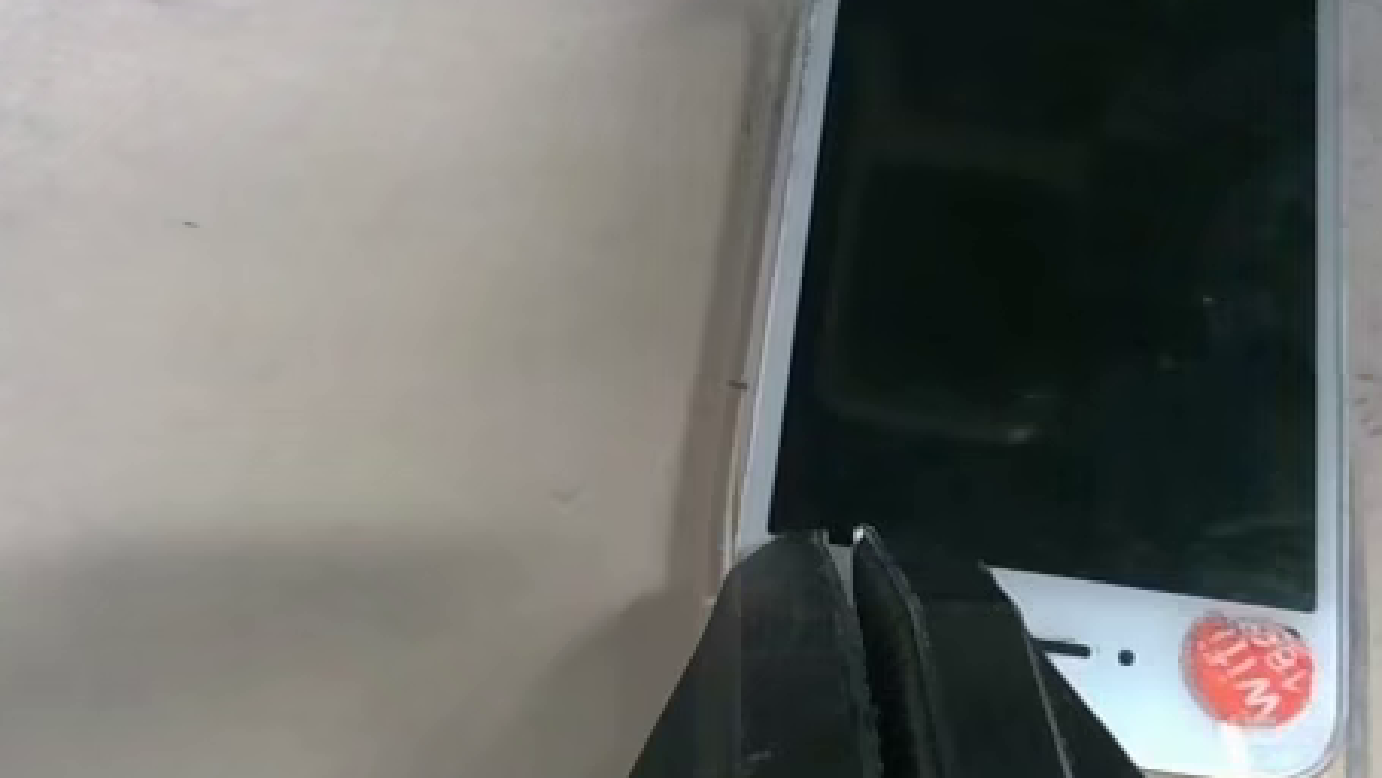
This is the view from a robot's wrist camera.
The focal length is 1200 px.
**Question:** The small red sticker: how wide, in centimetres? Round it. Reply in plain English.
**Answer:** That'd be about 1 cm.

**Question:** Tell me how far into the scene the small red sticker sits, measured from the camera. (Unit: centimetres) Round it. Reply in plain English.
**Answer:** It's roughly 10 cm from the lens.

